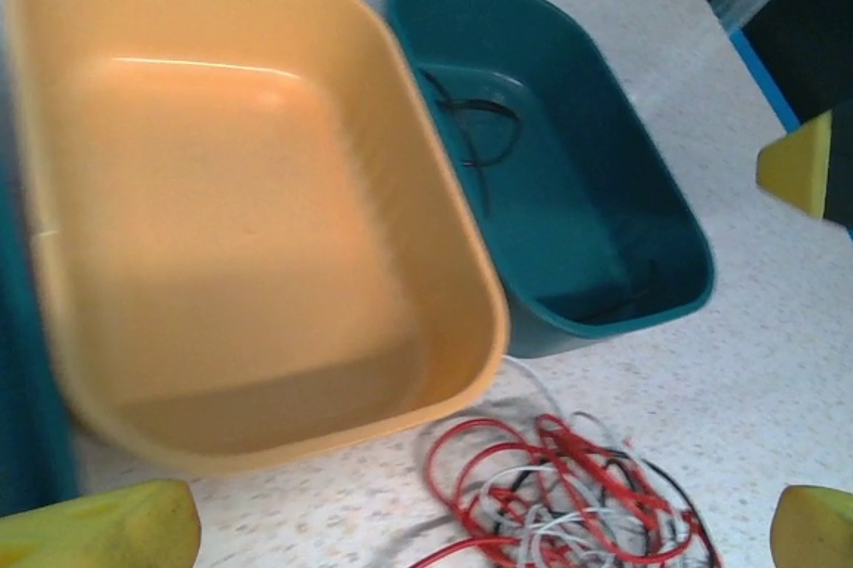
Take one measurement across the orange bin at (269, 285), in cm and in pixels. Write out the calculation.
True size ≈ 16.5 cm
Edge pixels: (32, 227), (444, 155)
Size in the image = √((444 − 32)² + (227 − 155)²) = 418 px
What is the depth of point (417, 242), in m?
0.294
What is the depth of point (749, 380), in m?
0.417
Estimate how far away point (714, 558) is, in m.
0.308
